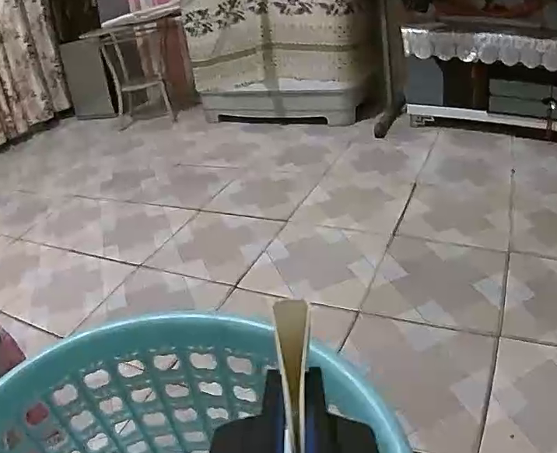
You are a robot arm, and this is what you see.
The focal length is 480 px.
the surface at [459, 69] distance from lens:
1701mm
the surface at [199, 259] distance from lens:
1253mm
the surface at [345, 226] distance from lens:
1293mm
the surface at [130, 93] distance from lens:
2578mm
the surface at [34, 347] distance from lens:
1024mm
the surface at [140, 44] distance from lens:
2448mm
